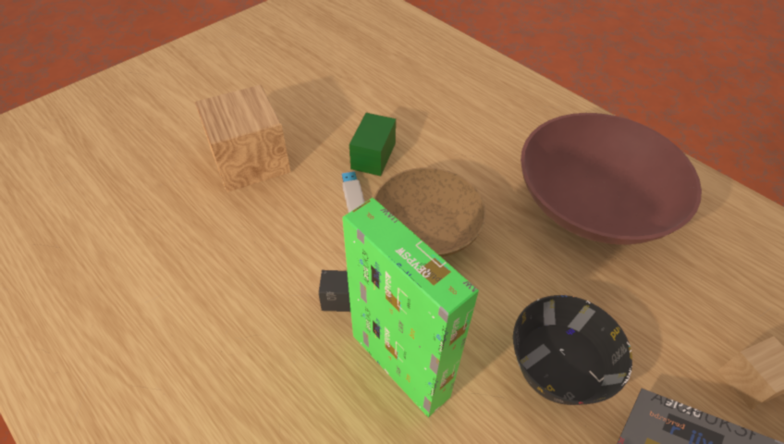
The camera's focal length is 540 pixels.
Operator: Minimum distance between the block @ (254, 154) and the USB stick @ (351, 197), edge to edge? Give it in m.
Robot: 0.05 m
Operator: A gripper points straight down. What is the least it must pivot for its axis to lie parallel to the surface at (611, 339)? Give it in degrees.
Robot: 19 degrees
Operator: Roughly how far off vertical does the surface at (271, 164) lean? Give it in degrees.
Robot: 0 degrees
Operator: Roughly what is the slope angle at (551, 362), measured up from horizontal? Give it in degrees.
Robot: 0 degrees
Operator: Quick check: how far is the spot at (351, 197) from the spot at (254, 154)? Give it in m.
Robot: 0.09 m
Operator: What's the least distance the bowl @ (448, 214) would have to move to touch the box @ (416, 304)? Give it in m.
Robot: 0.05 m
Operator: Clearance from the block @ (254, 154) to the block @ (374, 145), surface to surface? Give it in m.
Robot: 0.05 m
